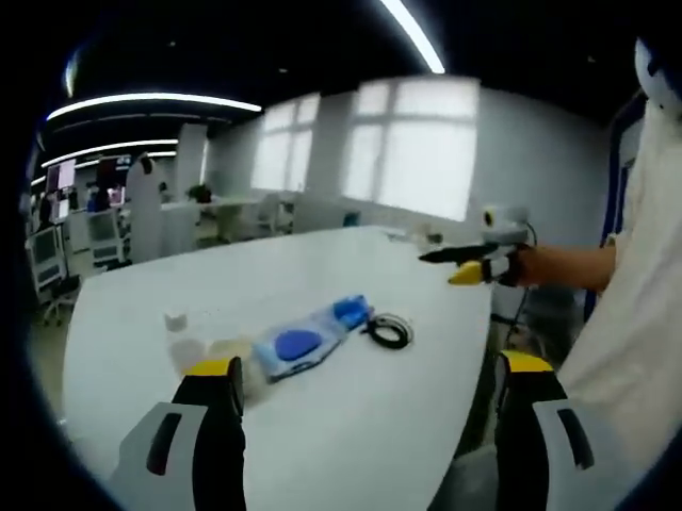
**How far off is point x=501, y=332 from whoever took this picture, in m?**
1.934 m

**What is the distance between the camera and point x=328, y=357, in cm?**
43.6 cm

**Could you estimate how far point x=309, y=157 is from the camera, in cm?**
315.2 cm

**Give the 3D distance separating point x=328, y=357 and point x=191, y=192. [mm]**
3585 mm

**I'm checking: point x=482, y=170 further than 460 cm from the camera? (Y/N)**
N

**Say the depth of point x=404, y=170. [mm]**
2484 mm

